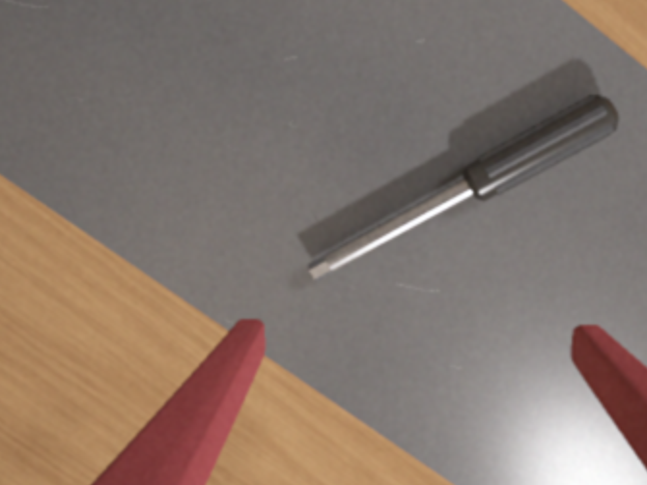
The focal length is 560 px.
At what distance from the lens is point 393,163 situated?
0.865 feet

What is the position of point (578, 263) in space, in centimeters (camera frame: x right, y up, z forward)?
(12.4, -1.0, 26.4)

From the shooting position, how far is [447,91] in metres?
0.251

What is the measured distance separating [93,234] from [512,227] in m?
0.208

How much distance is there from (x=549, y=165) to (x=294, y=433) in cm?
19.3

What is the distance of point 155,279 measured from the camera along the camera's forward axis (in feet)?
0.975

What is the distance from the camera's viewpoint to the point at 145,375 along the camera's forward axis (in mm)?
314

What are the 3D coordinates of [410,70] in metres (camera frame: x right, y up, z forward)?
(0.040, 0.079, 0.251)

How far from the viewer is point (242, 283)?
29.1 centimetres

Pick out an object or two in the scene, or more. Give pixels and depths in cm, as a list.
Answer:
- screwdriver [491,174]: 23.9 cm

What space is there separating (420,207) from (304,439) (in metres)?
0.146

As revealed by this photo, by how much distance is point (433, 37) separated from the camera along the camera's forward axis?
24.6 cm

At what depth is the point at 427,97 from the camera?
0.830 feet

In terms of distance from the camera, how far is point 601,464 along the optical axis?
291 mm
